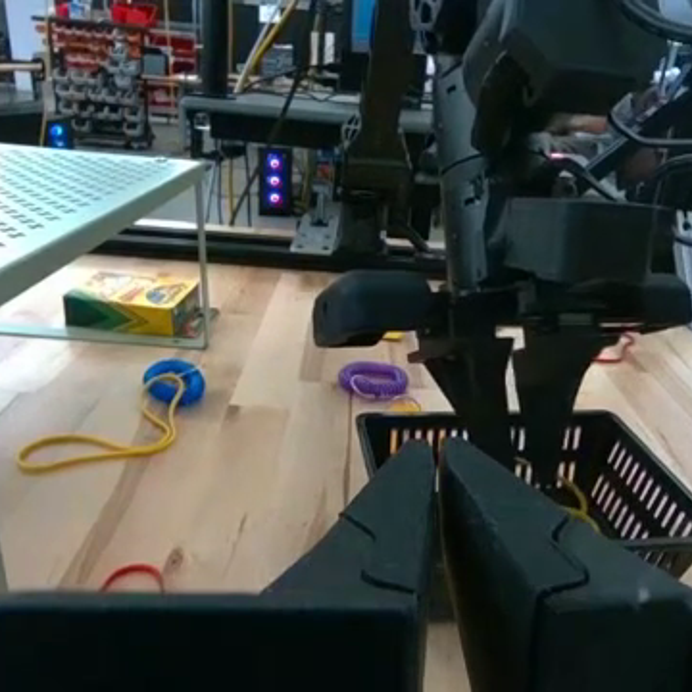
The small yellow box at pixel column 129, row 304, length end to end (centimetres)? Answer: 11.4cm
